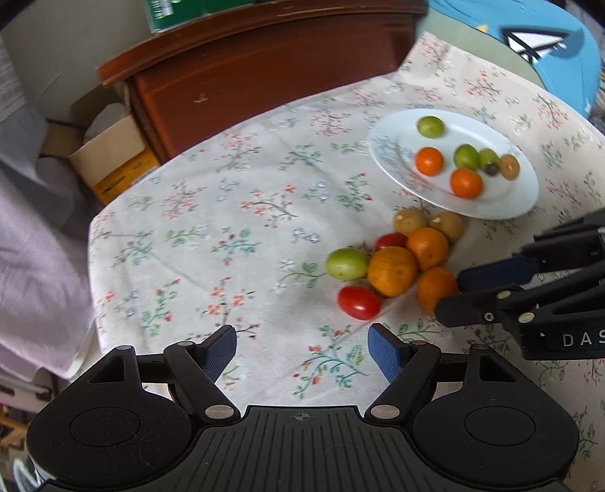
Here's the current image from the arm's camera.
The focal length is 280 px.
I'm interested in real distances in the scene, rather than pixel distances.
Query: distance the spot at column 478, row 307 and the spot at column 75, row 253
A rough figure will do.
Result: 520 mm
Query: Find the depth of the spot at column 75, row 253. A rough figure will do.
Result: 353 mm
Query: Give the 3D distance separating the spot at column 463, row 157 and the spot at column 430, row 118. A rough figure will do.
Result: 75 mm
Query: How far back from the lens is the spot at column 463, row 157? A rough figure will do.
Result: 243 mm
Query: What's the length of the vector from the spot at column 334, row 46 to the spot at column 369, row 253? A rough figure will do.
Result: 312 mm
Query: Am I right that the spot at column 511, row 337 is closer to the camera than the spot at column 334, row 46, or not?
Result: Yep
Query: Let me know the depth of the spot at column 430, row 118. A rough figure will do.
Result: 281 mm
